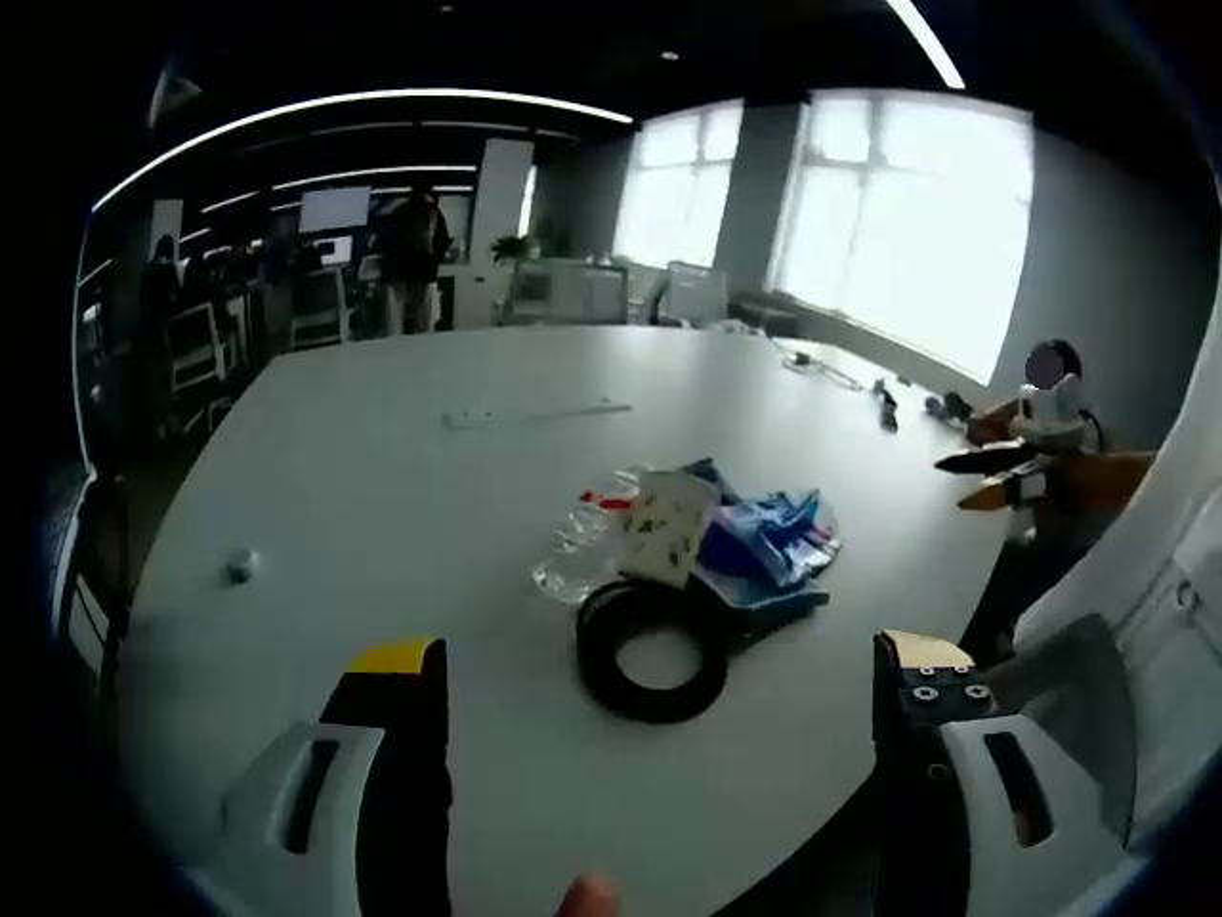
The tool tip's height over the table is 14.2 cm.
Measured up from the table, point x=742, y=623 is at 2.0 cm.
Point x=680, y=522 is 7.1 cm above the table.
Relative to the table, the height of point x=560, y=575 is 1.5 cm.
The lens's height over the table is 24.8 cm.
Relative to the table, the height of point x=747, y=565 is 1.7 cm.
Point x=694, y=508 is 7.8 cm above the table.
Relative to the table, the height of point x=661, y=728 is 0.0 cm.
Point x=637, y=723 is 0.0 cm above the table.
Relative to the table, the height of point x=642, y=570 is 4.3 cm.
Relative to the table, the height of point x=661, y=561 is 5.0 cm.
